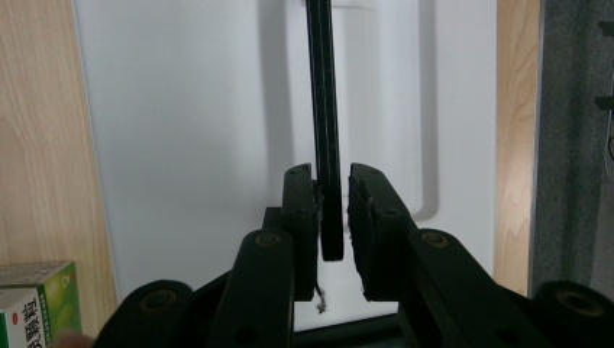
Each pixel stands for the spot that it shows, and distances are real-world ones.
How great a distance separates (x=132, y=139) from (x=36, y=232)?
10.4 centimetres

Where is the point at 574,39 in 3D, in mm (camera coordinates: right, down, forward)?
(887, -443, 1036)

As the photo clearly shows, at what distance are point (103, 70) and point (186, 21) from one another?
0.237ft

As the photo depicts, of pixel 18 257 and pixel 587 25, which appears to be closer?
pixel 18 257

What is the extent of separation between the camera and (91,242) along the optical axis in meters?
0.25

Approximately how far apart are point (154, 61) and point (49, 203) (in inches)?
5.41

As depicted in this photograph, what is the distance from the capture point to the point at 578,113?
107.9 cm

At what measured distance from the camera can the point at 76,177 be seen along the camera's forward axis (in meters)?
0.24

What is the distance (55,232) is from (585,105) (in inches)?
57.43

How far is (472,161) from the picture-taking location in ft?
1.03

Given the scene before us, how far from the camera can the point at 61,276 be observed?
0.23m

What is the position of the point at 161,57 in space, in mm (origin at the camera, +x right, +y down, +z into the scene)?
(-111, -89, 241)

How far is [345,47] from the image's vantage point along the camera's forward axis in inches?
10.71

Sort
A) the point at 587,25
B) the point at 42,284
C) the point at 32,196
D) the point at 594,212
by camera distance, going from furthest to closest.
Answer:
the point at 594,212 → the point at 587,25 → the point at 32,196 → the point at 42,284

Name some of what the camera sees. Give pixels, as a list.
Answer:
- handle [323,109]

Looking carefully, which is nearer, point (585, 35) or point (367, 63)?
point (367, 63)

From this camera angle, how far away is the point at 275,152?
0.866 ft

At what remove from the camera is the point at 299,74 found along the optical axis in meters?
0.26
